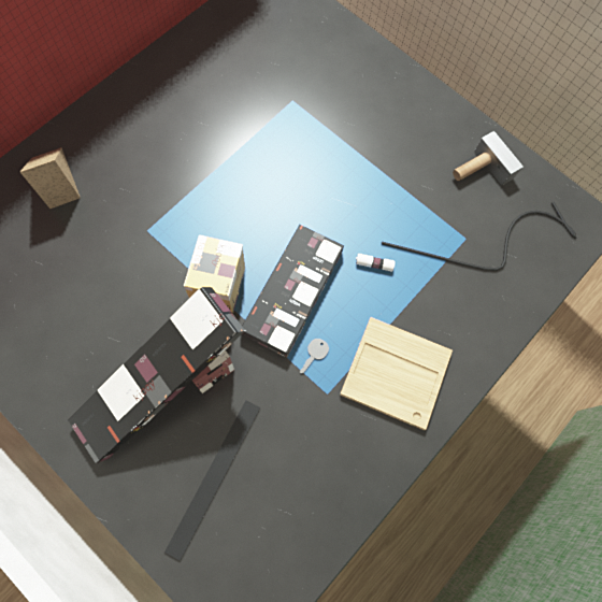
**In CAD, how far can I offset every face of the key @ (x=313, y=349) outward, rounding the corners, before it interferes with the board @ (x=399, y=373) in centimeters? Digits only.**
3

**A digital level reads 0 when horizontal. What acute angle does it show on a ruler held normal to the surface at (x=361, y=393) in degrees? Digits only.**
89

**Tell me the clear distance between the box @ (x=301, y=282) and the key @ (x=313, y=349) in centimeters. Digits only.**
2

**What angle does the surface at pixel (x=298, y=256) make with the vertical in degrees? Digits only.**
90

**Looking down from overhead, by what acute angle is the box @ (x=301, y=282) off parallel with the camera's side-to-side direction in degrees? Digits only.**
63

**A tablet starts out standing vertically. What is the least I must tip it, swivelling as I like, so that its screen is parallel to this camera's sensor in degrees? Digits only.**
72

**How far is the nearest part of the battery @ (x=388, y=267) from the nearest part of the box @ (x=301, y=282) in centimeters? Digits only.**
2

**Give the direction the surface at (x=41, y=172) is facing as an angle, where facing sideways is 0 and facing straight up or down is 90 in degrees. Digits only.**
1

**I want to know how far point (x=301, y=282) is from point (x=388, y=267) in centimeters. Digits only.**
12

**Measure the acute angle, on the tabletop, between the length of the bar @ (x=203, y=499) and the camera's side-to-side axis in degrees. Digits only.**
63

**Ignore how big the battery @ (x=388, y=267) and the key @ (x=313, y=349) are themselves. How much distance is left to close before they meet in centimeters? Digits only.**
11

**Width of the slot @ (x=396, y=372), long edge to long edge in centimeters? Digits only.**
4

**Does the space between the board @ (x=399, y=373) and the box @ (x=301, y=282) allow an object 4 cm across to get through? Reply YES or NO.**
YES

